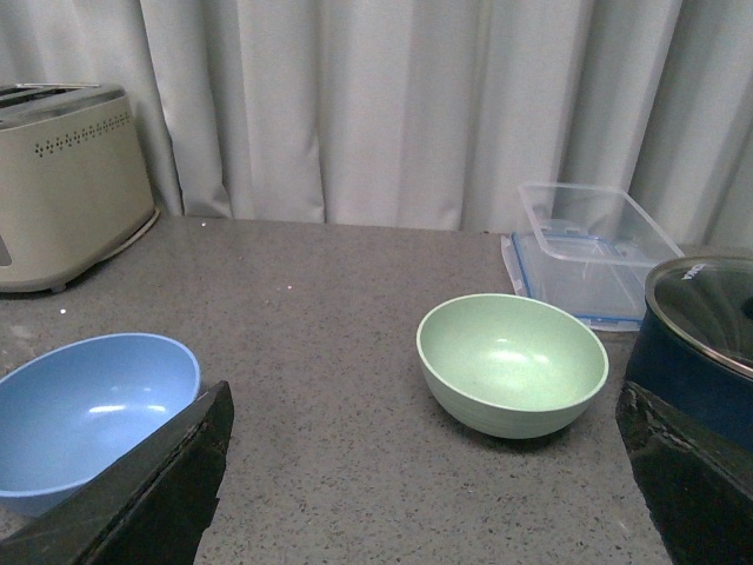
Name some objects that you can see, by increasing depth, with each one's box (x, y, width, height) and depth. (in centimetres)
dark blue pot: [626, 258, 127, 194]; 29.2 cm
light blue bowl: [0, 333, 200, 184]; 34.3 cm
light green bowl: [417, 294, 191, 145]; 39.6 cm
beige toaster: [0, 84, 155, 208]; 51.9 cm
white curtain: [0, 0, 753, 248]; 58.5 cm
clear plastic container: [502, 184, 180, 147]; 60.7 cm

